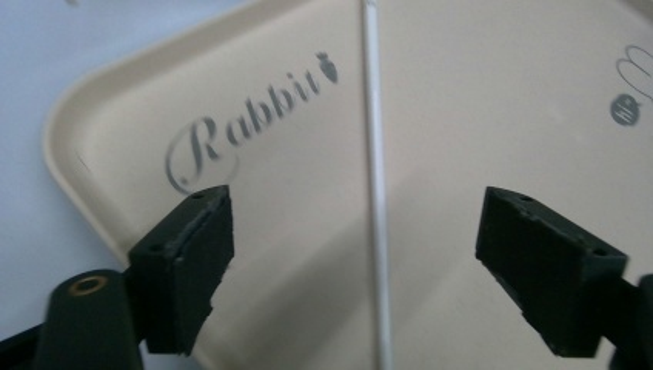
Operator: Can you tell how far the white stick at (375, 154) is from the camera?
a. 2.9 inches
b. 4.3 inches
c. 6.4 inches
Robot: c.
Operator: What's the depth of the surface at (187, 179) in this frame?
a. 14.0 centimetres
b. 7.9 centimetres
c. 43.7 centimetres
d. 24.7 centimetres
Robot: a.
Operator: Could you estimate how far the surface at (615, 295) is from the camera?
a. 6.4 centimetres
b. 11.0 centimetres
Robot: a.
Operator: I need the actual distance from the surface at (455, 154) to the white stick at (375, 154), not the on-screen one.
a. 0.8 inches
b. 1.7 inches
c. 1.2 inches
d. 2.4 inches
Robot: b.
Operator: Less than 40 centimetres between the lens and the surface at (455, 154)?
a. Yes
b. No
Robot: a.
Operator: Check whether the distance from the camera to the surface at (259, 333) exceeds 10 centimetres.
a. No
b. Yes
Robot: b.
